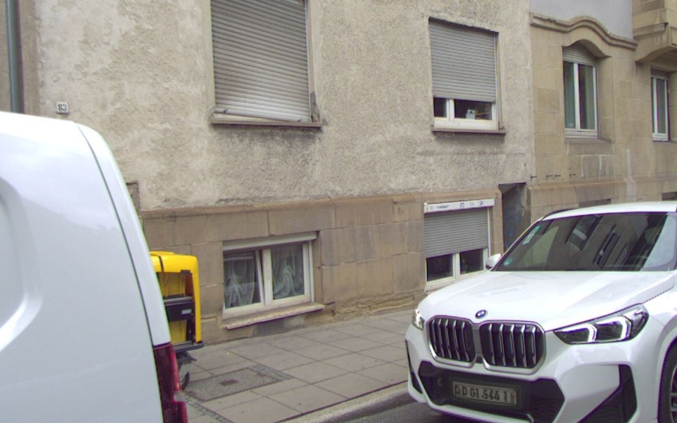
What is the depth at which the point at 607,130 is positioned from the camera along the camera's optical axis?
13.5 meters

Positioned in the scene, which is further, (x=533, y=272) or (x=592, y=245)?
(x=592, y=245)

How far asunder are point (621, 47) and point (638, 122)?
1.72 metres

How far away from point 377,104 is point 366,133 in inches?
17.2

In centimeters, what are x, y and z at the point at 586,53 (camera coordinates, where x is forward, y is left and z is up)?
(1305, -530, 324)

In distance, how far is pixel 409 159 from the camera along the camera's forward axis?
9030mm

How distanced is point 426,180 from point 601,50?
6633 mm

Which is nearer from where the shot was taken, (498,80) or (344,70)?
(344,70)

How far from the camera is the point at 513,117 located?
10776mm

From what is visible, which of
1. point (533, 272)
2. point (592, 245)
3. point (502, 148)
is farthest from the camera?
point (502, 148)

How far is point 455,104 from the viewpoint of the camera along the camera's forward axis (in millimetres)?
9951

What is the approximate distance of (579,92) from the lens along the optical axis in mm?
12911

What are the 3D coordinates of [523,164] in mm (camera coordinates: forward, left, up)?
(10977, -3337, 820)

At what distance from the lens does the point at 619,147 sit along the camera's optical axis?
531 inches

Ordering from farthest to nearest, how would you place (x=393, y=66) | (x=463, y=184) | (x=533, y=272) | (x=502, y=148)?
1. (x=502, y=148)
2. (x=463, y=184)
3. (x=393, y=66)
4. (x=533, y=272)

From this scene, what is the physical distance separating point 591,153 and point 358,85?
662 cm

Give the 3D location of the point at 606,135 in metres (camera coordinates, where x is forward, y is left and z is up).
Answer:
(13.47, -5.90, 1.61)

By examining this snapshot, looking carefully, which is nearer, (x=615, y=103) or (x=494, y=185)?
(x=494, y=185)

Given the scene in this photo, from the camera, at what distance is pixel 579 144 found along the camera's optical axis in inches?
485

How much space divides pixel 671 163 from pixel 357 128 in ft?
35.1

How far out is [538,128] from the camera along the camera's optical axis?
1133cm

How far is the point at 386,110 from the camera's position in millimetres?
8684

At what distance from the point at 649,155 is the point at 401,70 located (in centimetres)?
858
